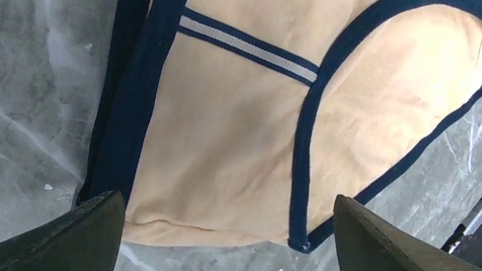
fingertip-to-fabric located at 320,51 distance	8 cm.
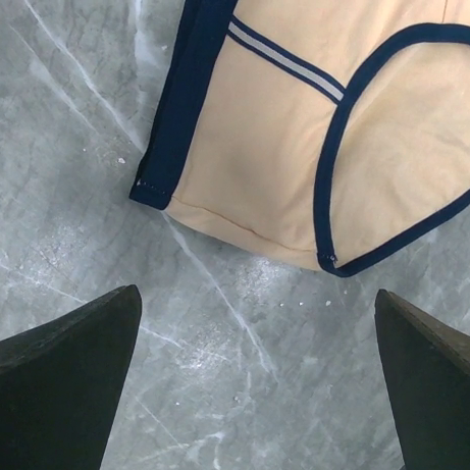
fingertip-to-navy hem located at 423,33 distance	16 cm.
